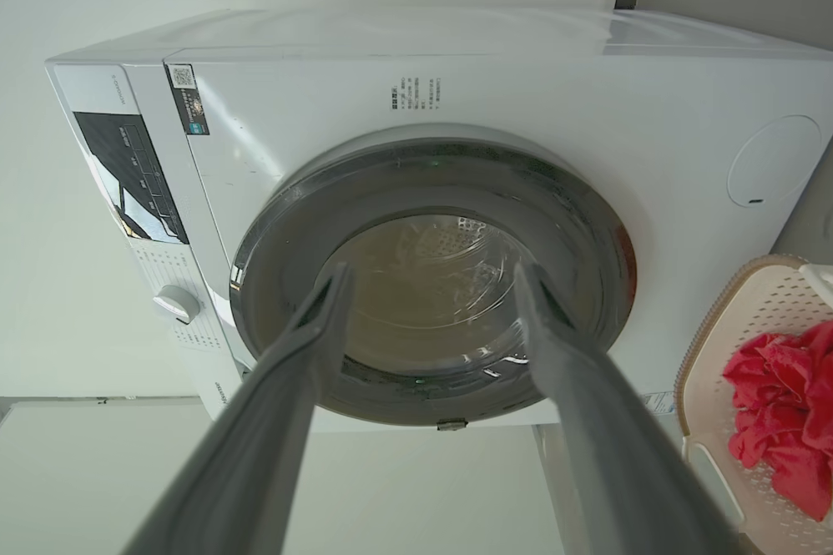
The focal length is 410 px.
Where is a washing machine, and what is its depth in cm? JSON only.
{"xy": [433, 145], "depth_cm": 37.3}
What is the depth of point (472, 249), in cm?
57.1
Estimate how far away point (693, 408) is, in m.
0.553
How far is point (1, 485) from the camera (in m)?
1.130
